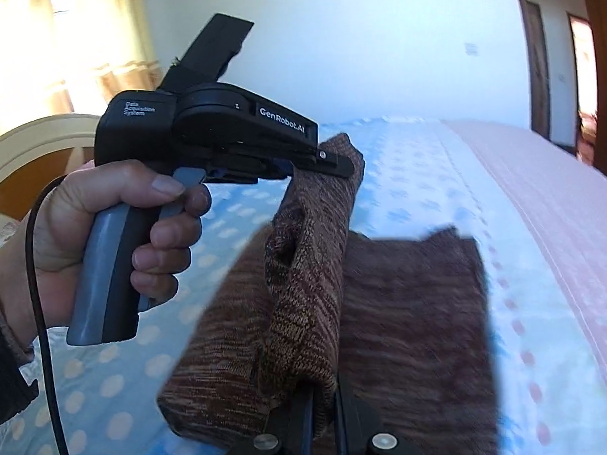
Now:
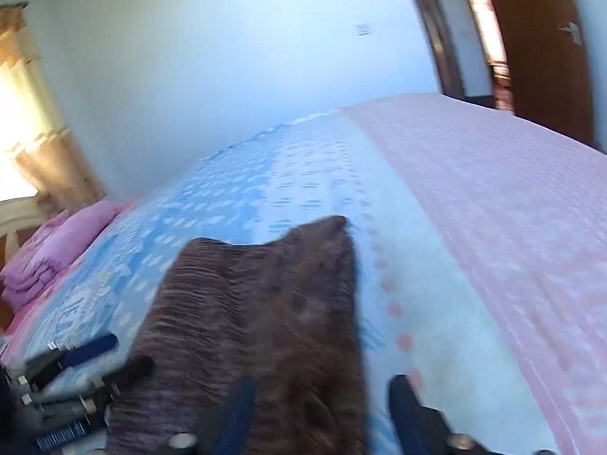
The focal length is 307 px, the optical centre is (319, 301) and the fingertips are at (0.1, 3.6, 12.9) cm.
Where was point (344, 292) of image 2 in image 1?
[479, 302]
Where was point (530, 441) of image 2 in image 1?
out of view
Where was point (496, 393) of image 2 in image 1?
[595, 419]
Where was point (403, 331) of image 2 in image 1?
[526, 348]
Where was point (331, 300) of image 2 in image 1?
[468, 306]
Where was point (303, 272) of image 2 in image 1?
[443, 273]
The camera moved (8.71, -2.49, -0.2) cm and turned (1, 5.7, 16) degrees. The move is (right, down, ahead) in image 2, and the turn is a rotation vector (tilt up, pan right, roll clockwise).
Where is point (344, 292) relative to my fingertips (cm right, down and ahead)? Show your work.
In image 1: (479, 302)
Lens distortion: too large to triangulate
Depth: about 25.4 cm
Right of the camera = (x - centre x) * depth / focal length = (344 - 319) * 25.4 / 307 = 2.1 cm
Down from the camera = (y - centre y) * depth / focal length = (292 - 301) * 25.4 / 307 = -0.7 cm
Offset = (right, down, depth) - fingertips = (2.1, -0.7, 25.4) - (0.1, 3.6, 12.9) = (2.0, -4.3, 12.5) cm
Would the fingertips close on that exact spot? no
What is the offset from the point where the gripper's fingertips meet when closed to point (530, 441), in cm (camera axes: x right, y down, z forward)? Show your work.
In image 1: out of view, so can't triangulate
Depth: about 12.7 cm
Right of the camera: about 11.7 cm
Down from the camera: about 7.8 cm
Offset = (right, down, depth) - fingertips = (11.7, 7.8, 12.7) - (0.1, 3.6, 12.9) = (11.6, 4.2, -0.2) cm
Would the fingertips close on that exact spot? no
